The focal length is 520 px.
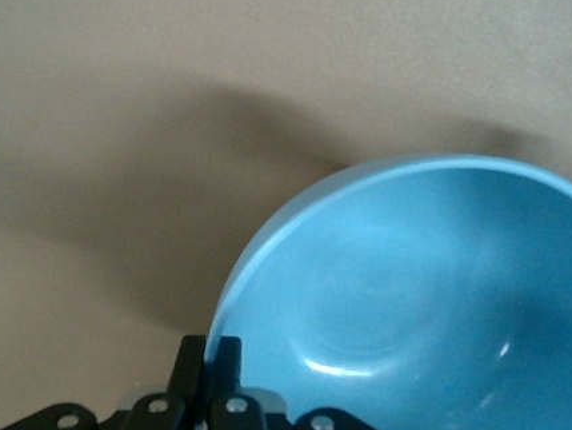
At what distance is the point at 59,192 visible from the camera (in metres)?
0.25

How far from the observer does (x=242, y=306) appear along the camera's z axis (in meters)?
0.17

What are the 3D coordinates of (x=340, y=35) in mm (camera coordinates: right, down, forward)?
(25, -82, 234)

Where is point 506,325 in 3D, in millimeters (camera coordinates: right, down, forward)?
(76, 38, 188)

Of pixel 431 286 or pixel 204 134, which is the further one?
pixel 204 134

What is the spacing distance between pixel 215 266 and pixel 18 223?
10.2 centimetres

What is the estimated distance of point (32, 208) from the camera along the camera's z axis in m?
0.25

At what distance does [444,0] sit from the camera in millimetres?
234

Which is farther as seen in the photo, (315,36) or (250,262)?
(315,36)

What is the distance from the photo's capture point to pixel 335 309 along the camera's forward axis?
0.20 m

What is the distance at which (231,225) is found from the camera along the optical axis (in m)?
0.27

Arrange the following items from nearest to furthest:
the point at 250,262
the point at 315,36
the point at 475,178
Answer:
1. the point at 250,262
2. the point at 475,178
3. the point at 315,36

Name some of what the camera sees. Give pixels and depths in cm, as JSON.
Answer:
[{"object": "blue bowl", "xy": [438, 319], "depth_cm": 19.7}]

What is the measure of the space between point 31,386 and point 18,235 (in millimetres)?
96

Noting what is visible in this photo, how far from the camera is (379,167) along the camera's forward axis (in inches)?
5.33

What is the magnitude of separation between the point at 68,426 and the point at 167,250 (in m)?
0.16

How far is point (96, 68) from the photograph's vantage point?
22.5 centimetres

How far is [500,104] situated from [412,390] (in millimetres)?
144
